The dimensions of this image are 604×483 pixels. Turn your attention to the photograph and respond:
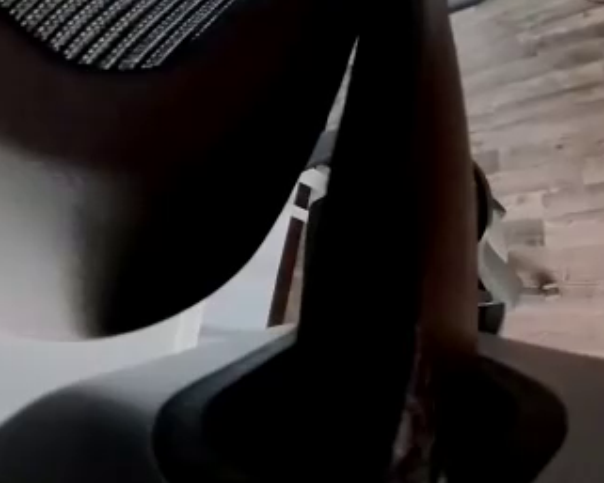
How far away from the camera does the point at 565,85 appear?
0.675 m

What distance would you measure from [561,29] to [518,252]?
3.333ft

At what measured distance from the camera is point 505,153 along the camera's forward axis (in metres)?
0.859

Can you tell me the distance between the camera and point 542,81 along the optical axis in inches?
29.47

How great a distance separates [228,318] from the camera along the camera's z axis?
1.439 metres

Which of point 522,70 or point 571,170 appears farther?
point 522,70

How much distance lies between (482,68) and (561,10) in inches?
19.22

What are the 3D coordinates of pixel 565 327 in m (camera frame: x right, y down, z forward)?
(0.752, 0.296, 0.623)

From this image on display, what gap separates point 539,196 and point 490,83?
23.12 inches

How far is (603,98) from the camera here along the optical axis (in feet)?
1.847

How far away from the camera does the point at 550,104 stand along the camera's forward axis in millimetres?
725

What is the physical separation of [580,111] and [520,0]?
2.571ft

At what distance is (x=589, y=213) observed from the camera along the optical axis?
1.979ft

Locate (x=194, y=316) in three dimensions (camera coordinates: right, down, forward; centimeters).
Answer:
(-28.4, 20.2, 75.8)

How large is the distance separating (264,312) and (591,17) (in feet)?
6.918

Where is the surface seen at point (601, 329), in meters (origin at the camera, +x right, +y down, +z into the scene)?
(0.816, 0.300, 0.538)

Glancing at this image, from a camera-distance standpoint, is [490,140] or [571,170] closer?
[571,170]

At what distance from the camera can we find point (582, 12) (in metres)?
0.586

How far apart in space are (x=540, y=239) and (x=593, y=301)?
0.256m

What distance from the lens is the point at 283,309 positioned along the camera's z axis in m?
1.585
